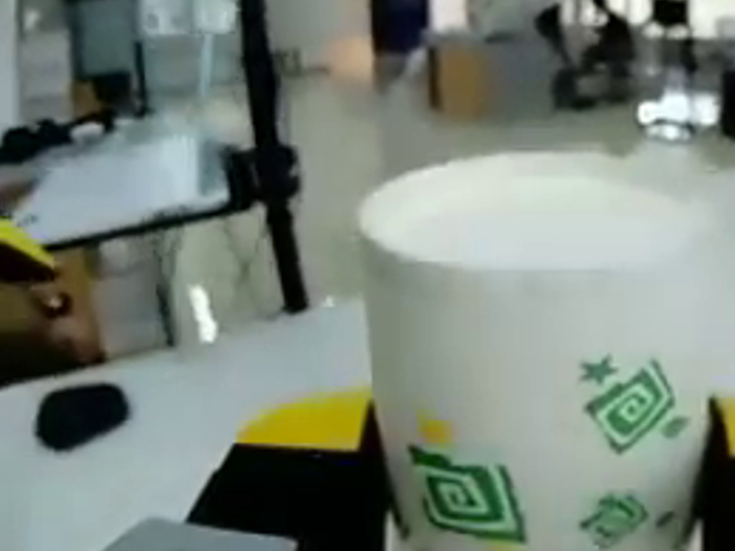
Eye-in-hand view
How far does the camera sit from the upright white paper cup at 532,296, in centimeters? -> Approximately 6.9 centimeters
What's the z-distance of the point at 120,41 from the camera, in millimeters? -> Approximately 5967 millimeters
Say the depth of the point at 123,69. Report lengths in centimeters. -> Approximately 609.5 centimeters
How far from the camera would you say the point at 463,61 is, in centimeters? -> Approximately 502.6 centimeters
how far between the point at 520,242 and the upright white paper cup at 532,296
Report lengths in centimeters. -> Approximately 0.9 centimeters
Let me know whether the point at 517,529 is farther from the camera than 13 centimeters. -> No
